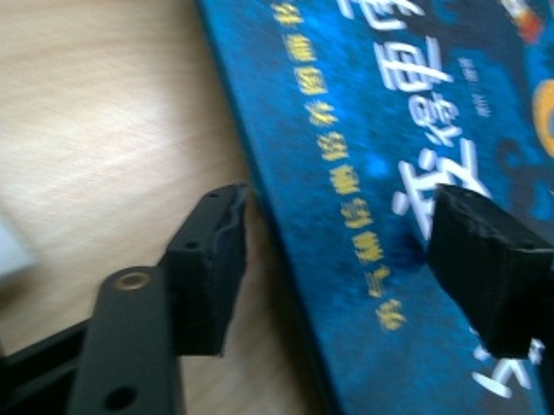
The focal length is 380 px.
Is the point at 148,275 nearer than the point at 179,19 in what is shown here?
Yes

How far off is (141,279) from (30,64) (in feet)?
0.243

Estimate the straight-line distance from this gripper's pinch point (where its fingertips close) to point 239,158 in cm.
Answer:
3.6

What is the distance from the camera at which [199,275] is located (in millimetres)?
67

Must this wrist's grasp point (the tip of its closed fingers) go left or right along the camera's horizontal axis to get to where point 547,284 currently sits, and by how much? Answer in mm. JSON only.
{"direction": "right", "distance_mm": 33}

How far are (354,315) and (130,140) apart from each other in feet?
0.256

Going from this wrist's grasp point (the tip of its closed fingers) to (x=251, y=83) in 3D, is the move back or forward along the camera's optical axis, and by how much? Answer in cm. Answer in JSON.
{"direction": "back", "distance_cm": 1.9}

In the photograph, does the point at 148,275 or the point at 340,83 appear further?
the point at 340,83

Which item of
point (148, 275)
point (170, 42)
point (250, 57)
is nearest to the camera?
point (148, 275)

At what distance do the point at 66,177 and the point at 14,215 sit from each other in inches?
0.58

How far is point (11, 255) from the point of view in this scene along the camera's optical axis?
3.26 inches

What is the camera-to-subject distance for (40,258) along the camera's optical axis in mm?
96

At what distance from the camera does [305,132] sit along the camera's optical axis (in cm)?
9.5

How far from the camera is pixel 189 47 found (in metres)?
0.123

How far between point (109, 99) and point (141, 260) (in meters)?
0.047

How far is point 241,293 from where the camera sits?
0.114m

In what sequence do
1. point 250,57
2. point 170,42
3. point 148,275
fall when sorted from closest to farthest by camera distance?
point 148,275, point 250,57, point 170,42

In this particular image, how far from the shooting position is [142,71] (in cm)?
11.5

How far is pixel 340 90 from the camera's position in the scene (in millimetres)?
102

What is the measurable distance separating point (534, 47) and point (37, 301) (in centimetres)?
21.8

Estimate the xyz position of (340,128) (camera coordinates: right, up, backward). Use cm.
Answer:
(1.7, 2.1, -10.0)

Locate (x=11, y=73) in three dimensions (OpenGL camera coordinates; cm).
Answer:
(-6.9, 3.5, -10.1)

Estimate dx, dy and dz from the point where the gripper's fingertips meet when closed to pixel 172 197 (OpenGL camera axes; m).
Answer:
(-0.047, 0.005, -0.001)

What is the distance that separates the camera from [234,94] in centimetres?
9.0

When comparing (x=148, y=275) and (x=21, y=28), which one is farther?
(x=21, y=28)

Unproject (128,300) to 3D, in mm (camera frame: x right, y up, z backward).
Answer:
(-24, -15, -64)

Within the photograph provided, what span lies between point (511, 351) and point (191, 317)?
6.2 centimetres
